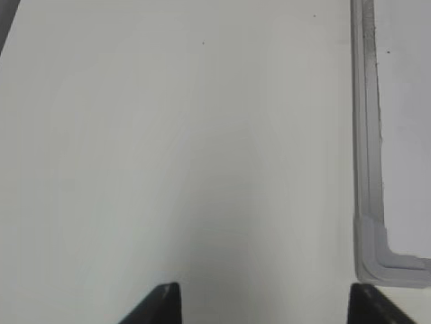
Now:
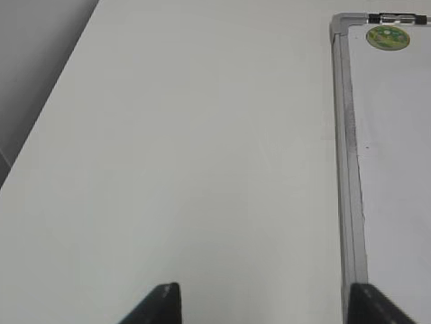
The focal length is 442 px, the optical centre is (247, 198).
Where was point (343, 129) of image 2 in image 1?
[360, 30]
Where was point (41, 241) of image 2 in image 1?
[27, 174]
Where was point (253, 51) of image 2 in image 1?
out of view
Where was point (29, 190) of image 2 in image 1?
[8, 116]
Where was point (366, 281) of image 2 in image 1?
[381, 211]
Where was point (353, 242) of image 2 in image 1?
[367, 167]
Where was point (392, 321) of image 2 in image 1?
on the gripper
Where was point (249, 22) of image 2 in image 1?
out of view
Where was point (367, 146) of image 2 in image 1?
[388, 51]
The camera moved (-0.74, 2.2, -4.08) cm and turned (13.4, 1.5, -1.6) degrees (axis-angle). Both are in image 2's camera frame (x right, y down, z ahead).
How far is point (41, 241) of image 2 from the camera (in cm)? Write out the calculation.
Same point in image 1: (27, 174)
Lens distortion: small
Without the rotation = (27, 174) rotated by (-13.4, -1.5, 1.6) degrees = (9, 272)
Disparity in x = 9 - 41 = -32 px
Pixels from centre = 9 - 247 = -238 px
Depth = (focal length · move right - pixels from centre · move ahead) / disparity = (442 · (-0.74) - (-238) · (-4.08)) / (-32) = (-327.08 - 971.04) / (-32) = -1298.12 / (-32) = 40.6 cm
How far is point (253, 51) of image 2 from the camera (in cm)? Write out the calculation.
Same point in image 1: out of view, so can't triangulate
Estimated depth ≈ 56.9 cm
